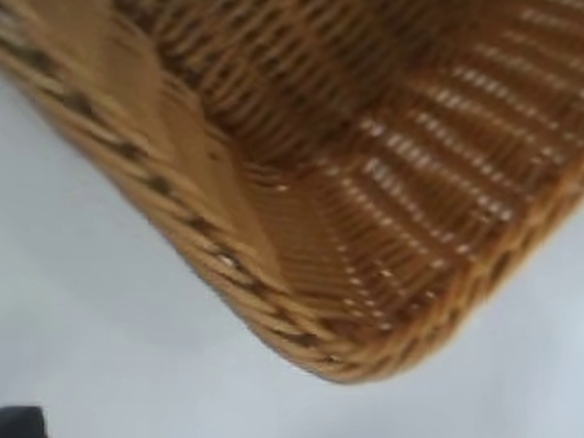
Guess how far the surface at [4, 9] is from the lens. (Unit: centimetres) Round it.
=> 18 cm
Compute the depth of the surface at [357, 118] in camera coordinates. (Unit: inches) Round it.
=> 12 in
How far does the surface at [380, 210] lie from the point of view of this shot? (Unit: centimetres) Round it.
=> 29 cm
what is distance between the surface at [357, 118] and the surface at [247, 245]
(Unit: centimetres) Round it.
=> 11 cm
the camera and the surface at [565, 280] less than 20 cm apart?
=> No
